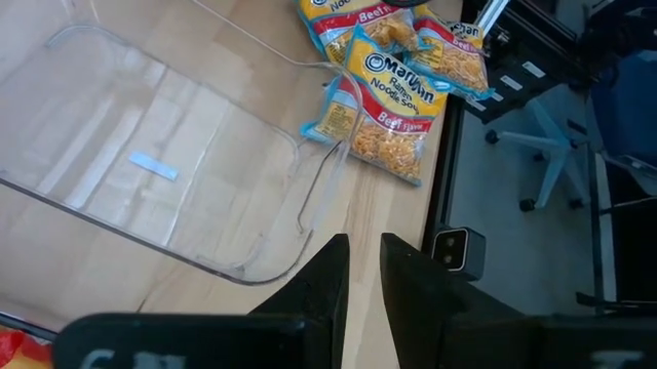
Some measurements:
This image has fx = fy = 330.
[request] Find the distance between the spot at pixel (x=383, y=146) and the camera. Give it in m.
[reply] 0.343 metres.
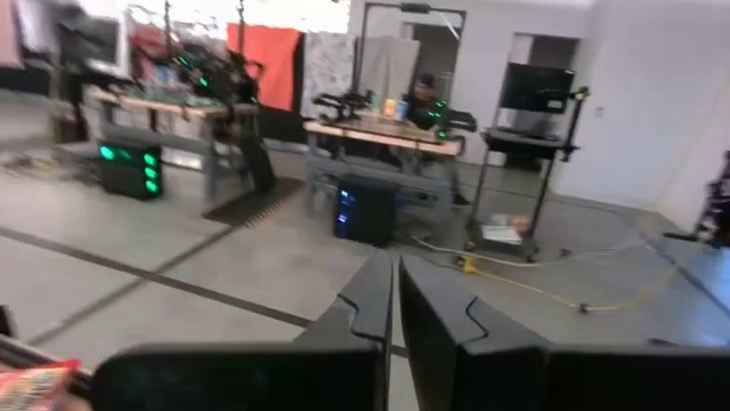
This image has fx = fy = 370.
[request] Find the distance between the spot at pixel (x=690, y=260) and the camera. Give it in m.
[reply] 3.640 metres.
